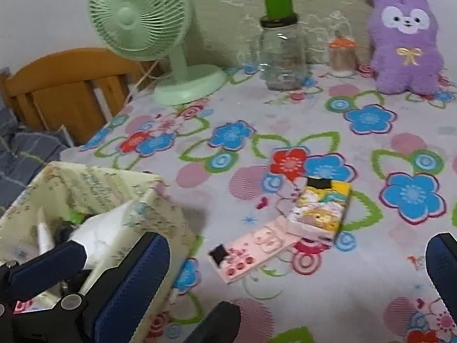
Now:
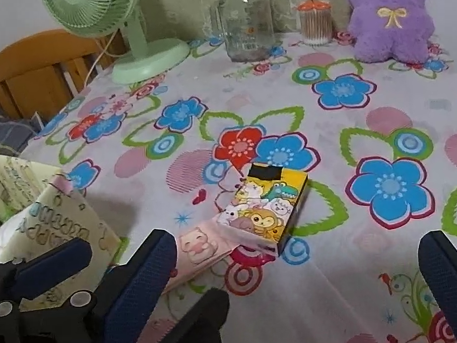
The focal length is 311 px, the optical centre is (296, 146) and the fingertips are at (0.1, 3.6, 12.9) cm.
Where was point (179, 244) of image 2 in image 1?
[252, 239]
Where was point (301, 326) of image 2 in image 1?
[353, 295]
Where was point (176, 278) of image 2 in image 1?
[252, 264]
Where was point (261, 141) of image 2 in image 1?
[307, 160]
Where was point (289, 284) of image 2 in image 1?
[342, 265]
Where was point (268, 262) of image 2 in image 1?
[325, 250]
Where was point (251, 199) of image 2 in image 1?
[310, 203]
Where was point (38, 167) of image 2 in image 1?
[129, 174]
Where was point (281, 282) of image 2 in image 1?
[336, 264]
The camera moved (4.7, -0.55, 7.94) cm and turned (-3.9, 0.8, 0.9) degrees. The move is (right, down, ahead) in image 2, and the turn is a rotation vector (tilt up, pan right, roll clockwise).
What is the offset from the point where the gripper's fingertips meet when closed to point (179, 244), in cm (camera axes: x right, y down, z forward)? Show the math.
In image 1: (252, 239)
Lens distortion: too large to triangulate
Depth ≈ 23.0 cm
Right of the camera ≈ -9.4 cm
Down from the camera ≈ 7.9 cm
From the fingertips = (right, down, depth) - fingertips = (-9.4, 7.9, 23.0) - (0.1, 3.6, 12.9) = (-9.5, 4.3, 10.1) cm
Between the fingers? no
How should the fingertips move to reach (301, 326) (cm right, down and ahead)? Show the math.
In image 1: (353, 295)
Lens distortion: too large to triangulate
Depth ≈ 18.2 cm
Right of the camera ≈ 0.3 cm
Down from the camera ≈ 11.9 cm
From the fingertips = (right, down, depth) - fingertips = (0.3, 11.9, 18.2) - (0.1, 3.6, 12.9) = (0.2, 8.3, 5.3) cm
Between the fingers? no
